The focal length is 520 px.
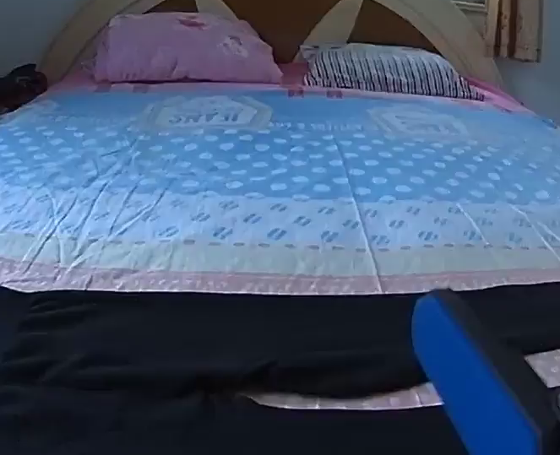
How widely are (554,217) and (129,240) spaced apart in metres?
0.672

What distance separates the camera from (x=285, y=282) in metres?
0.581

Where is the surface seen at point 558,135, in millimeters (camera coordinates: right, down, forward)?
(795, -222, 1279)

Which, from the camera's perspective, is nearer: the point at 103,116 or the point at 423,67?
the point at 103,116

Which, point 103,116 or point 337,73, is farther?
point 337,73

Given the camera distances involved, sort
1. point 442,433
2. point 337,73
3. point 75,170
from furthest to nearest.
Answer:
point 337,73
point 75,170
point 442,433

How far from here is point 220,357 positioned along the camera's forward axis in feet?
1.482

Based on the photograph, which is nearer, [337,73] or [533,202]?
[533,202]

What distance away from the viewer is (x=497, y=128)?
4.201ft

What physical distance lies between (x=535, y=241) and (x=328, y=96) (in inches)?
35.05

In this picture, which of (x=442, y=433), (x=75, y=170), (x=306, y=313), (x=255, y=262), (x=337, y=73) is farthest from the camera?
(x=337, y=73)

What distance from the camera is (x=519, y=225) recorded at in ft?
2.451

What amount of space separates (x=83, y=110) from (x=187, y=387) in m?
1.011

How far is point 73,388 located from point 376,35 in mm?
1817

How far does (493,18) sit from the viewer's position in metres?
1.846

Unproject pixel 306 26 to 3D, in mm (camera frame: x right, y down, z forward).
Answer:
(115, -760, 1854)

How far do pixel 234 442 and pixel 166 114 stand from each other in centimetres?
99.3

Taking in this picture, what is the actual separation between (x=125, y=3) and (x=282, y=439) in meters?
1.841

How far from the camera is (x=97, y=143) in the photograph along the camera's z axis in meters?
0.975

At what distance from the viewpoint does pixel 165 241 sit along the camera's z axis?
0.646m

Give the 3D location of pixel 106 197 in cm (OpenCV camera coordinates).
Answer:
(-26.2, -4.2, 74.8)

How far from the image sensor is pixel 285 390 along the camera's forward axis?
429mm

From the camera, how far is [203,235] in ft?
2.199
